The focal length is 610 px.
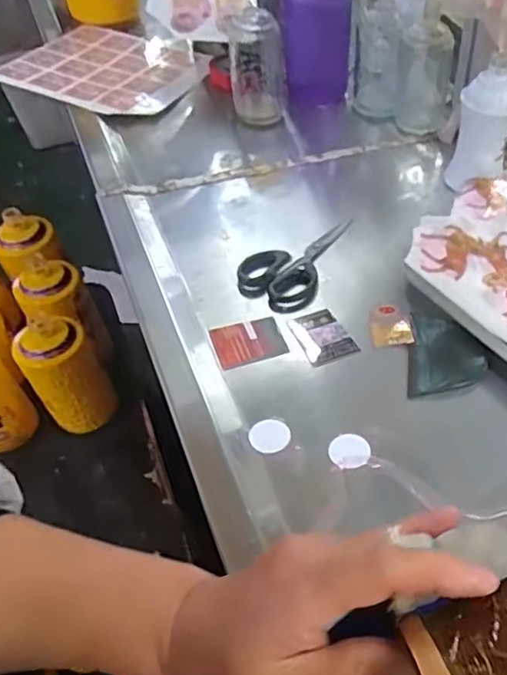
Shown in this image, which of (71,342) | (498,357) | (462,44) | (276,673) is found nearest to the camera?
(276,673)

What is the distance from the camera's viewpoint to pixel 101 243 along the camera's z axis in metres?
2.08

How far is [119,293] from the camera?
1.44m

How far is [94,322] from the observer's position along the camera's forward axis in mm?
917

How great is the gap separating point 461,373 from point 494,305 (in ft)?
0.27

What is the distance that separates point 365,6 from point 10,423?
2.168 feet

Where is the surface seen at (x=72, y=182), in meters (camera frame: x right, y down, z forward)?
(-0.498, -0.427, 1.964)

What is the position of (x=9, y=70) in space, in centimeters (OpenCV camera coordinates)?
(-25.0, -27.7, 75.8)

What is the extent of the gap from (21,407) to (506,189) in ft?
2.22

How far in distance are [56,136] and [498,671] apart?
1.96m

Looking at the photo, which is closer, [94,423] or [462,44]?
[462,44]

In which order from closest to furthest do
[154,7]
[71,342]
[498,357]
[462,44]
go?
[498,357], [462,44], [154,7], [71,342]

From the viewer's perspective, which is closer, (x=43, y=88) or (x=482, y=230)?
(x=482, y=230)

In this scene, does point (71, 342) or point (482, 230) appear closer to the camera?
point (482, 230)

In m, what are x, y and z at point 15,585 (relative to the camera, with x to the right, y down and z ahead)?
(-0.105, 0.114, 0.287)

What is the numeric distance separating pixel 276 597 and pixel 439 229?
0.39 metres

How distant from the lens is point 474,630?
0.676 feet

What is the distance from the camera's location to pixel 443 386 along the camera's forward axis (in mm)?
428

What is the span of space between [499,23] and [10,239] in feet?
2.31

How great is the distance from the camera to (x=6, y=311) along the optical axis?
93.4 centimetres

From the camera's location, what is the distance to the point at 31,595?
28.3 cm

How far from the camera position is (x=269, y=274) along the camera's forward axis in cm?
52.6

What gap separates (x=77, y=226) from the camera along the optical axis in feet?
6.64
